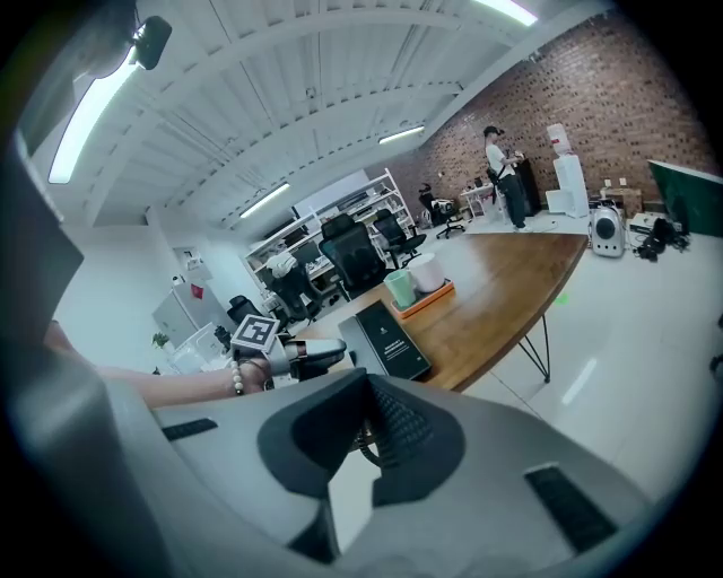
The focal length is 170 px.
- What's the depth of the spot at pixel x=354, y=157 in this frame (meters)?
- 3.31 m
- how far away is the spot at pixel x=282, y=374 from the camera in this shot
Answer in meters.
- 0.22 m
- What is the depth value of the phone near x=390, y=339 (meters)?
- 0.30 m
- What's the z-distance of the spot at pixel x=310, y=312 from the camera (meters)?
- 1.95 m
- What's the range from the camera to the spot at pixel x=257, y=216 (meters)?
- 3.45 m
- Compute the norm of the vector from the spot at pixel x=470, y=376 to the phone near x=390, y=339. Answer in meters.
- 0.15 m
